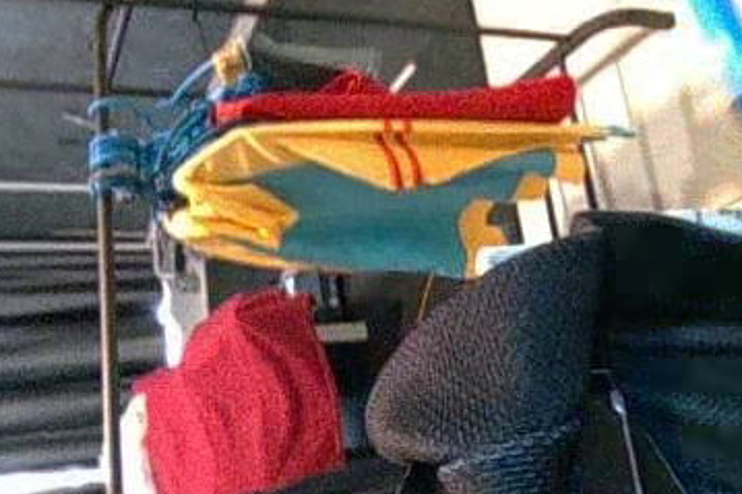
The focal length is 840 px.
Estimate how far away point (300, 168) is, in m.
1.007
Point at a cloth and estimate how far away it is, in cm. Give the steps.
Location: (352, 96)
Endpoints: (242, 100), (573, 96)
Size in pixels = sqrt((573 - 242)^2 + (100 - 96)^2) = 331 px
Actual size ≈ 39.5 cm
Depth = focal length * actual size / size in pixels = 840 * 39.5 / 331 = 100.2 cm
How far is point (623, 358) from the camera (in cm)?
10.3
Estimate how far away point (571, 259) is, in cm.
9.5
